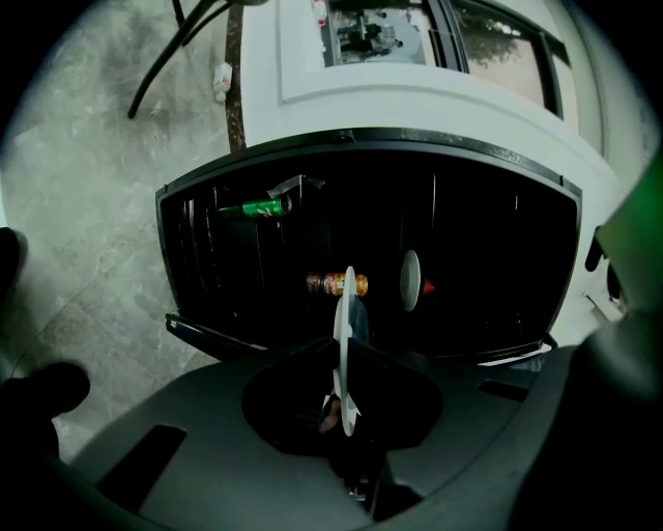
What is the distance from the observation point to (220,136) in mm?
433

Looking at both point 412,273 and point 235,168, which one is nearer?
point 235,168

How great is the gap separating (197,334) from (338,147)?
0.476 meters

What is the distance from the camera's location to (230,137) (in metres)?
0.471

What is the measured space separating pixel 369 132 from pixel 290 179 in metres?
0.142

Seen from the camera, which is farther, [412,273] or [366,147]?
[412,273]

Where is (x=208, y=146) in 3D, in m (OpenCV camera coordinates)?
(-0.462, -0.434, 0.403)

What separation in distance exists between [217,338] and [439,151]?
0.511m

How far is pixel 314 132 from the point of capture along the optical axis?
0.552 feet

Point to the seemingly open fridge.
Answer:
[488, 240]

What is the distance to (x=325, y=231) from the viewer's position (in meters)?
0.457

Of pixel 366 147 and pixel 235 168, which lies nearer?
pixel 366 147

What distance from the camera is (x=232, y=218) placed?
380 mm

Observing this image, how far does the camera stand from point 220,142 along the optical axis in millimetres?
443

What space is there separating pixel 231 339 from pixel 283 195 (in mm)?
342

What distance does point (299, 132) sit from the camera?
441 millimetres

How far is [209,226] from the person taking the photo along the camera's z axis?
424mm

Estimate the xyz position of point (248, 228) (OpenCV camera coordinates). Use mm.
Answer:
(-245, -102, 410)
